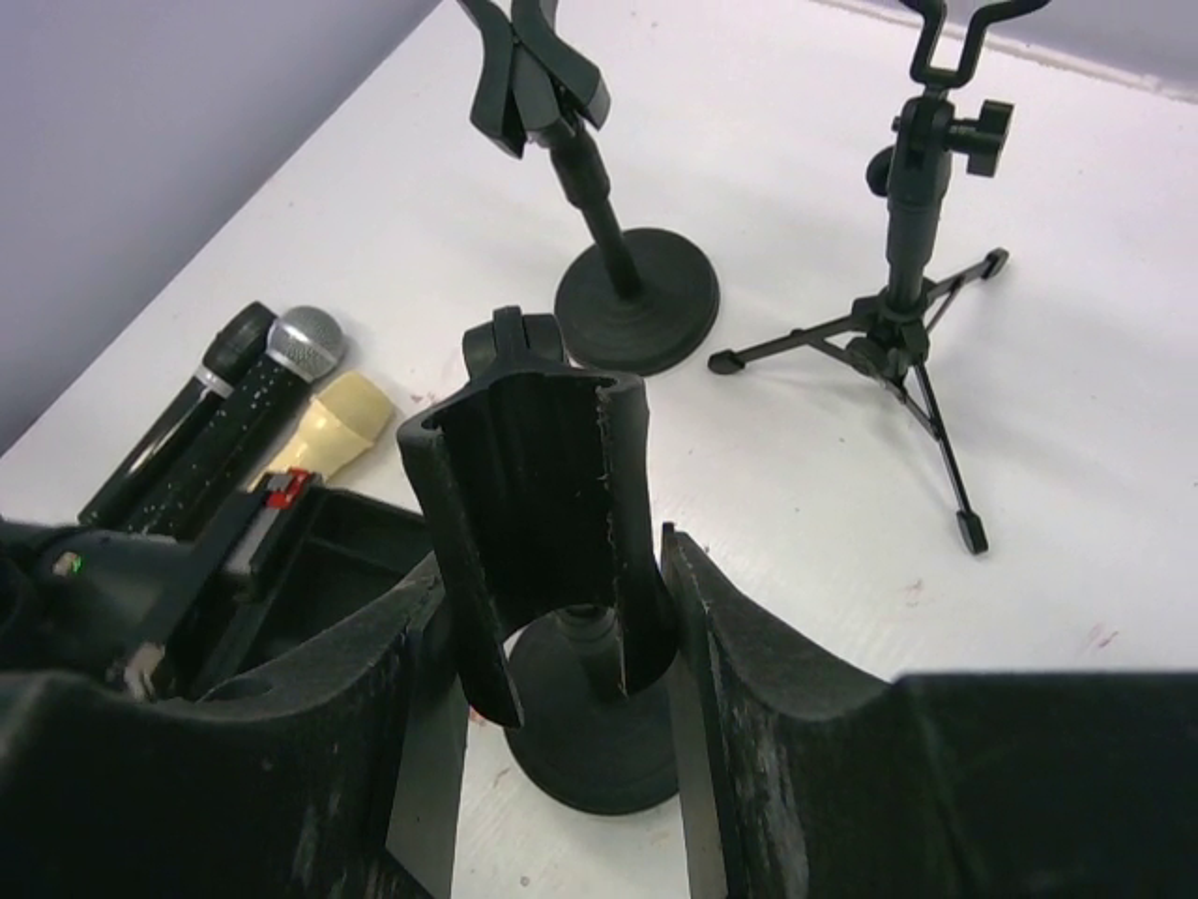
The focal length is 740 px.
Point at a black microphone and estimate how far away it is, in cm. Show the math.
Pixel: (306, 341)
Opposite edges: (215, 414), (265, 451)
Apparent size = sqrt((265 - 215)**2 + (451 - 414)**2) = 62 px
Real size ~ 4.2 cm
Distance from the camera = focal length * real size / apparent size = 740 * 4.2 / 62 = 50.1 cm
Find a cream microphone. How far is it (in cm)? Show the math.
Pixel: (347, 416)
Opposite edges: (300, 421), (352, 458)
Apparent size = sqrt((352 - 300)**2 + (458 - 421)**2) = 64 px
Real size ~ 4.0 cm
Distance from the camera = focal length * real size / apparent size = 740 * 4.0 / 64 = 46.2 cm
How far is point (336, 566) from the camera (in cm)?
25.0
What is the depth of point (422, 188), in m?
0.60
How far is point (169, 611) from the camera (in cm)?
20.6
